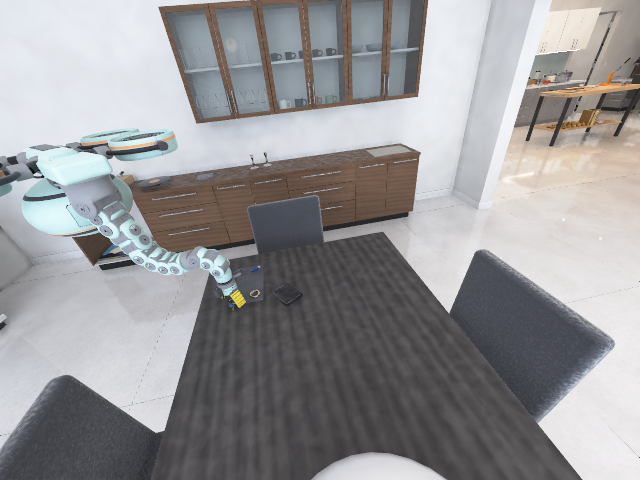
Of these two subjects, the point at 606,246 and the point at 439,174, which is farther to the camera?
the point at 439,174

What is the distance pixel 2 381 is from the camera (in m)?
1.734

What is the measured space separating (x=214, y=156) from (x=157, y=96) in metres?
0.691

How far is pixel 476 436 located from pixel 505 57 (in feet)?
10.534

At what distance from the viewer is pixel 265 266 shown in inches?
52.12

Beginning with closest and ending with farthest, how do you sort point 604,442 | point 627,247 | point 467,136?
point 604,442
point 627,247
point 467,136

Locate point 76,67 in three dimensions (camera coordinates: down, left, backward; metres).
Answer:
(-1.482, 2.092, -2.163)

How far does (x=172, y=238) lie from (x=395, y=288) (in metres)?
2.443

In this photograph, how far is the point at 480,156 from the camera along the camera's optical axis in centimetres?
295.0

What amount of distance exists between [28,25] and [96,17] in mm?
508

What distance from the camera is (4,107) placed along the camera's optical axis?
2.210 metres

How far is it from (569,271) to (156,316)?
3.491 metres

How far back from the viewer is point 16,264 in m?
2.785

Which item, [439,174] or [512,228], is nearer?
[512,228]

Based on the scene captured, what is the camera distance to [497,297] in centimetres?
94.6

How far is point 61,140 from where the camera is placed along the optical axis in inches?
94.83

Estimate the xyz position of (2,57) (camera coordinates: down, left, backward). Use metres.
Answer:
(-1.486, 2.585, -2.050)

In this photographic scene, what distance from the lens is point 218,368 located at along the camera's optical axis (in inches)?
34.11

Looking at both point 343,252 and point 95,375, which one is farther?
point 95,375

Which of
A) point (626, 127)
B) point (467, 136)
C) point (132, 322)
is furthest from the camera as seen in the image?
point (626, 127)

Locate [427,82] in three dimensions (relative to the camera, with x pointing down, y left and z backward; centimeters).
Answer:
(-171.9, -117.3, -274.8)

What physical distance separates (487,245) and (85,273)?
423.8cm

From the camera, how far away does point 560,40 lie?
5.864 meters
